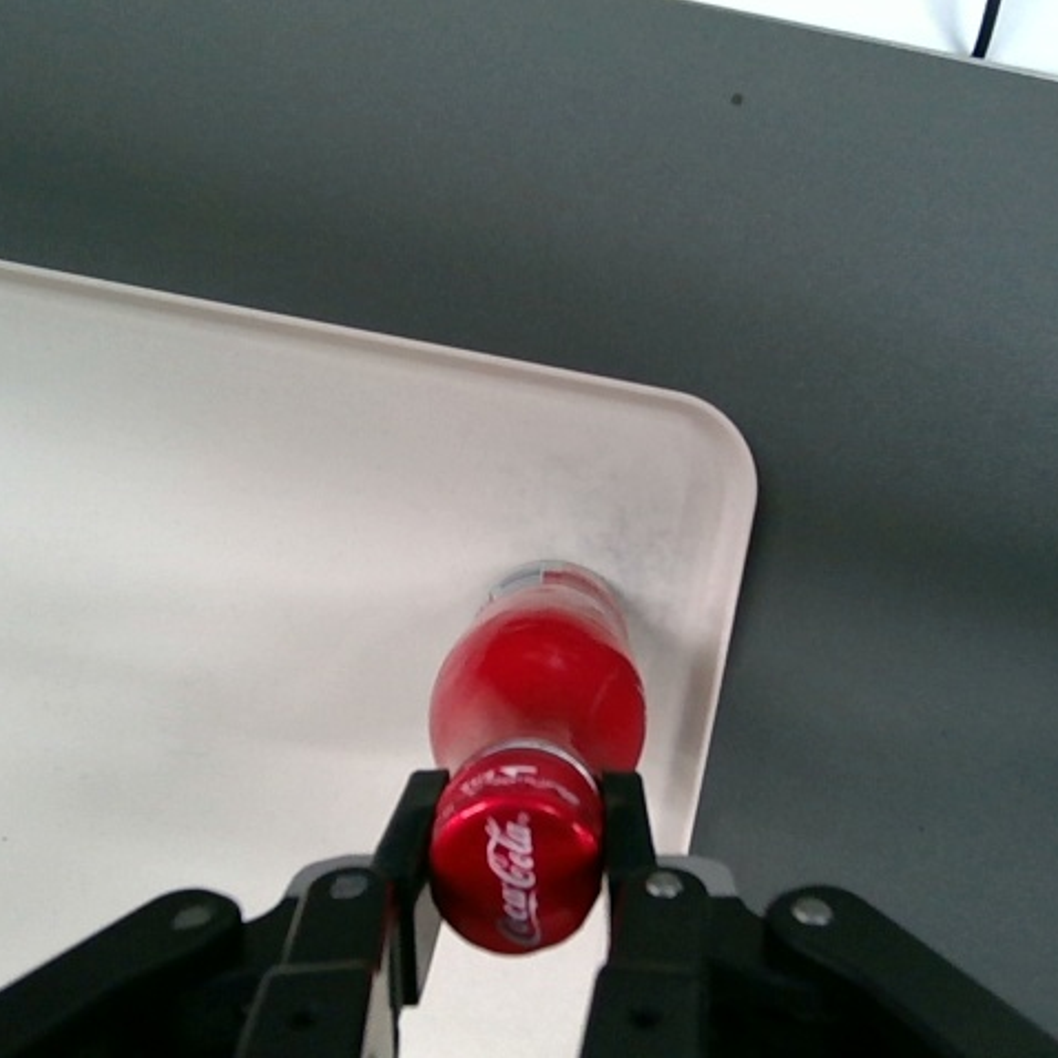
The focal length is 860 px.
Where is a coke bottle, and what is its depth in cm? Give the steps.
Location: (536, 702)
Opposite edges: (434, 758), (636, 758)
Size in the image = 636 - 434 = 202 px
Actual size ≈ 4.1 cm
Depth = focal length * actual size / size in the image = 860 * 4.1 / 202 = 17.5 cm
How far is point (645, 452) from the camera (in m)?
0.32
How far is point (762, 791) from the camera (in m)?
0.31
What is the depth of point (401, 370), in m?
0.32
